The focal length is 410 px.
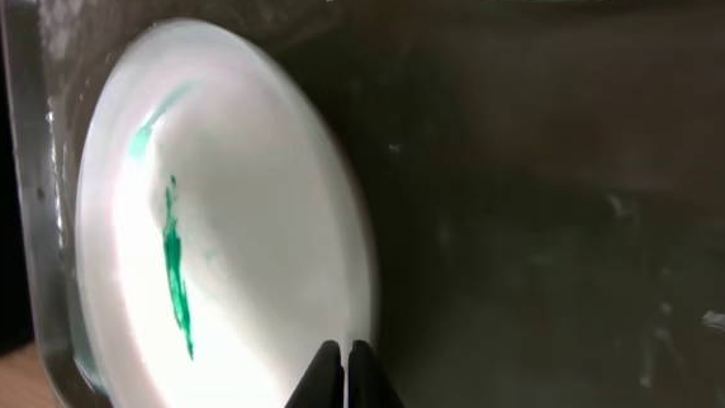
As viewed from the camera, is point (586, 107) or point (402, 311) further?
point (402, 311)

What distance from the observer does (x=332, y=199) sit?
0.147 metres

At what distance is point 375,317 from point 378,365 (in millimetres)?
75

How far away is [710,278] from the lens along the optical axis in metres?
0.111

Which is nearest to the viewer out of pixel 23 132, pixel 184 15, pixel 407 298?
pixel 407 298

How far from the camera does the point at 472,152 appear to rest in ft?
0.445

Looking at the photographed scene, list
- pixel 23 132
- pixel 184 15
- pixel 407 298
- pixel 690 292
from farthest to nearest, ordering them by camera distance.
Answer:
pixel 23 132, pixel 184 15, pixel 407 298, pixel 690 292

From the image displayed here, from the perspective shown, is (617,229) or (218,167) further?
(218,167)

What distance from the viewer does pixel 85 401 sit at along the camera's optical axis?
237 millimetres

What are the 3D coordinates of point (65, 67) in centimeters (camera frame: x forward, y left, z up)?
(23.5, 17.6, 8.1)

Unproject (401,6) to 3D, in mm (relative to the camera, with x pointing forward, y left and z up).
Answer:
(143, -13, 68)

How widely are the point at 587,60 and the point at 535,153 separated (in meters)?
0.029

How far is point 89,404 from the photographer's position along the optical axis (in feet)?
0.773

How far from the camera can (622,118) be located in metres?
0.117

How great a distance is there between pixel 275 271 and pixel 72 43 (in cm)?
19.5

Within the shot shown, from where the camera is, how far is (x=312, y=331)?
152mm

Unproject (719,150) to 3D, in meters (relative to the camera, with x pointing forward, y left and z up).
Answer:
(0.109, -0.091, 0.014)

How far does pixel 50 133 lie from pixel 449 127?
0.246 m

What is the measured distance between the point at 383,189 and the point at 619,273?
0.251ft

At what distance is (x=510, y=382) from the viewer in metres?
0.134

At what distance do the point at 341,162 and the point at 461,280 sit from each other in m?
0.060

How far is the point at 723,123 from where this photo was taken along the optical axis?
0.108 metres

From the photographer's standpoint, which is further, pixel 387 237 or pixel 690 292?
pixel 387 237
